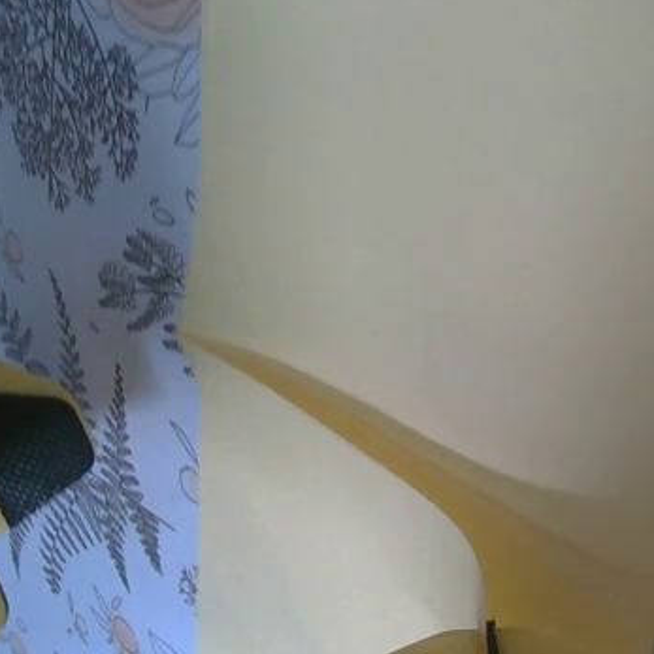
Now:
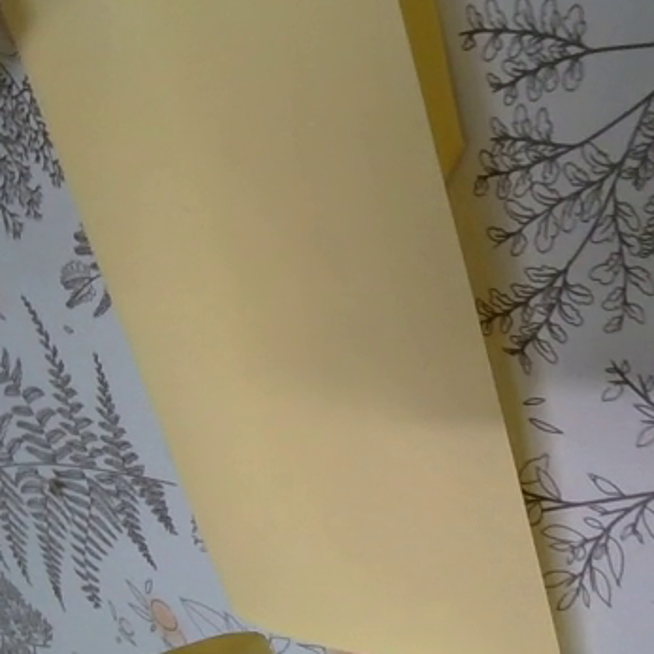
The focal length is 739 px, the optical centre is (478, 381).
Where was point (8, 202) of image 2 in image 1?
[58, 168]
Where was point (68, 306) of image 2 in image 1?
[100, 304]
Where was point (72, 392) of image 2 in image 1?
[82, 389]
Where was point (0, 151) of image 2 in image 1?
[63, 112]
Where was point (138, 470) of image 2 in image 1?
[135, 496]
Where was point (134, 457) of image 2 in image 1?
[135, 482]
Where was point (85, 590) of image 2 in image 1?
[46, 572]
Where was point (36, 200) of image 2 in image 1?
[92, 182]
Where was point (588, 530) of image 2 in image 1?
out of view
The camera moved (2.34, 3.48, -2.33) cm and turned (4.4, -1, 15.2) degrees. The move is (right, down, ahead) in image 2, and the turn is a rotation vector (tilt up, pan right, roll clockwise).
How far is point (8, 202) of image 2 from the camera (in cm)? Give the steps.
Match in image 1: (58, 168)
Lens distortion: too large to triangulate
Depth by eye ≈ 17.5 cm
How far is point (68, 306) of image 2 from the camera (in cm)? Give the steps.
Match in image 1: (100, 304)
Lens distortion: small
Without the rotation = (100, 304) rotated by (-4.4, 1, -15.2) degrees = (117, 460)
Shift in y = 460 - 306 = 154 px
Pixels from centre = 460 - 381 = 79 px
Depth = (focal length * move down - pixels from centre * move ahead) / shift = (739 * 3.48 - 79 * (-2.33)) / 154 = (2571.72 - (-184.07)) / 154 = 2755.79 / 154 = 17.9 cm
